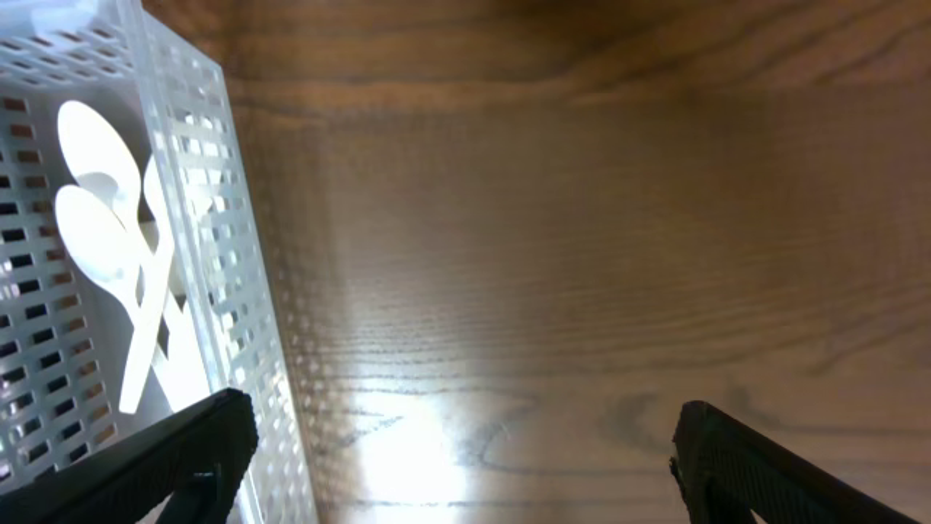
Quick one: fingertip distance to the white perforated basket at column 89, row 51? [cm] 25.2
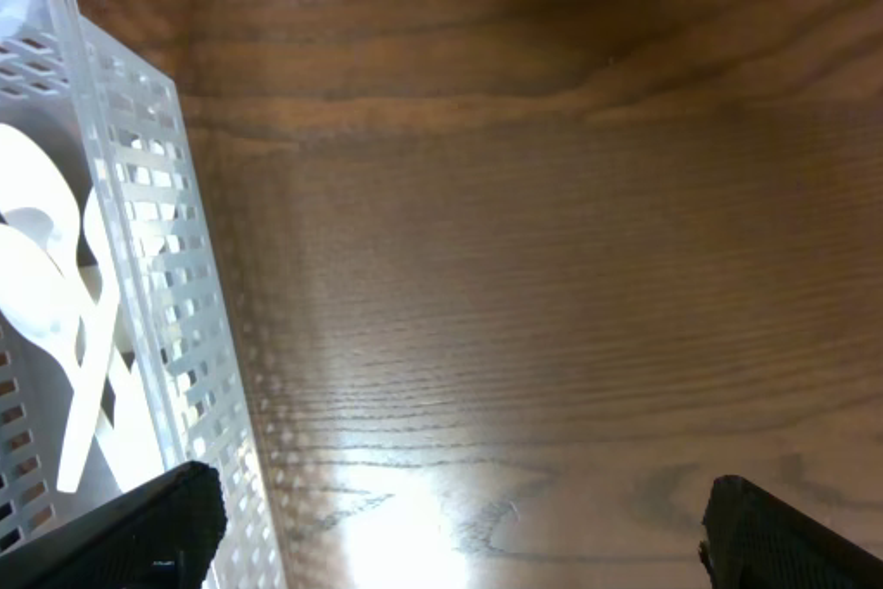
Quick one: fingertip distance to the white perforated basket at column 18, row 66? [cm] 25.2
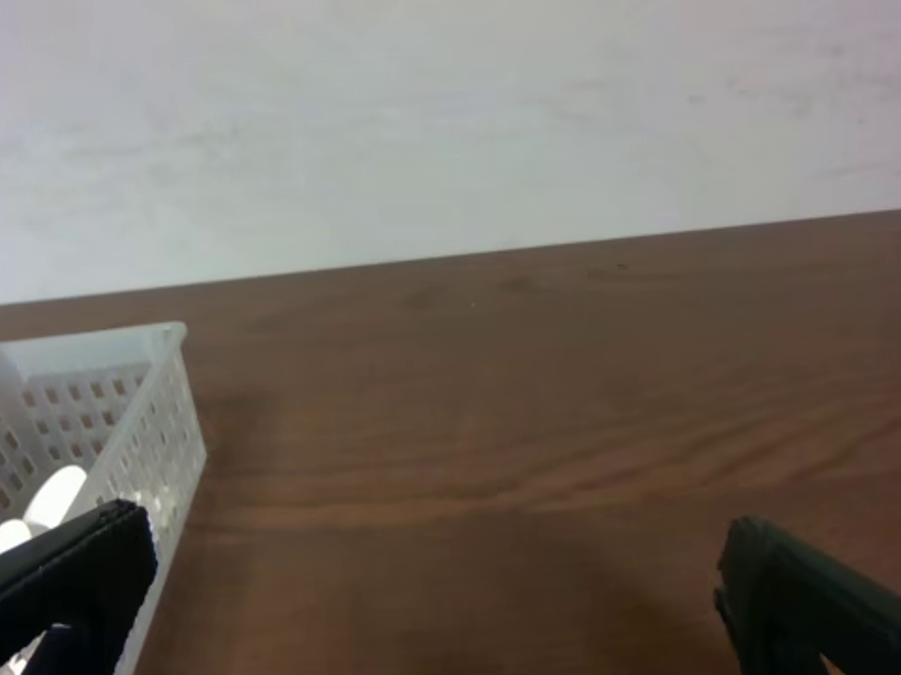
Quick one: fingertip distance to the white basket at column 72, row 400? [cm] 32.6
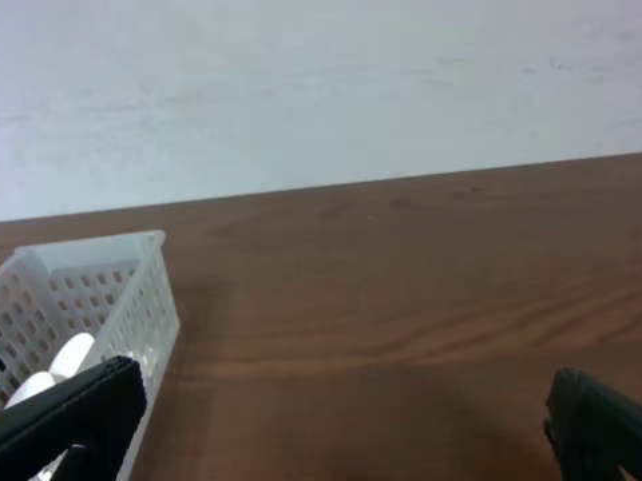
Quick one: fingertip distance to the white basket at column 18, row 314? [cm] 33.7
